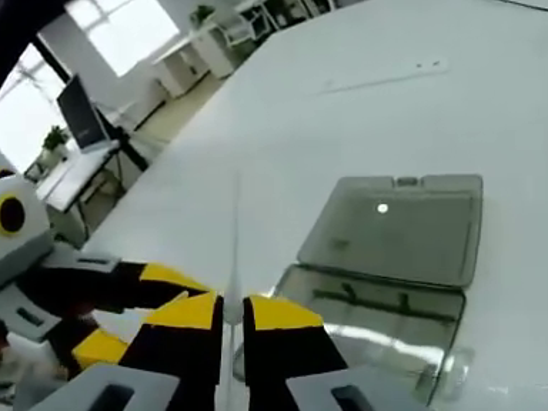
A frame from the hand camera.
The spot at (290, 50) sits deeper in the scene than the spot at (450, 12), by 35.5 centimeters.
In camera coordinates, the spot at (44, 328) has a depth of 11.5 centimeters.
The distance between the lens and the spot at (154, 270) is 18.8 centimeters.
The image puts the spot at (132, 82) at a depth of 430.7 centimeters.
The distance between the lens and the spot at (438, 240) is 23.8 centimeters.
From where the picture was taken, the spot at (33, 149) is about 336.0 centimeters away.
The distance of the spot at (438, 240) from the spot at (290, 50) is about 82.3 centimeters.
